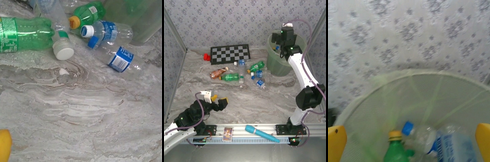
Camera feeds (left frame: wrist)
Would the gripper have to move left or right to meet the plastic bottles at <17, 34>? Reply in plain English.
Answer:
Measured against the claw, the plastic bottles at <17, 34> lies left.
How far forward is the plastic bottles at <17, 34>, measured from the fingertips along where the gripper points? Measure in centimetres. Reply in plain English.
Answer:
Along the gripper's pointing direction, the plastic bottles at <17, 34> lies ahead of the fingertips by 21.0cm.
